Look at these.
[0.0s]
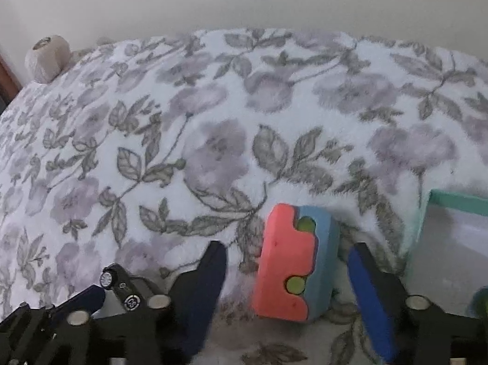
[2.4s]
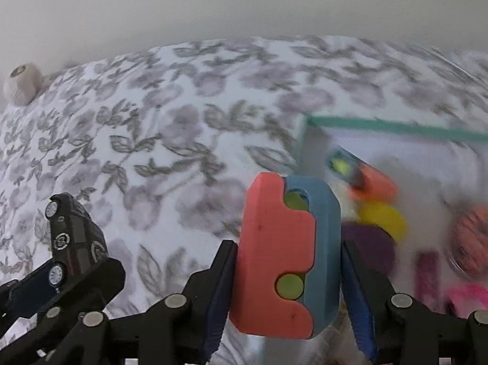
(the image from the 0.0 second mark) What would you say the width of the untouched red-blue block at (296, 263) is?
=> 0.045 m
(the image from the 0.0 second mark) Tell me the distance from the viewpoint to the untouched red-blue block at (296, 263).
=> 0.153 m
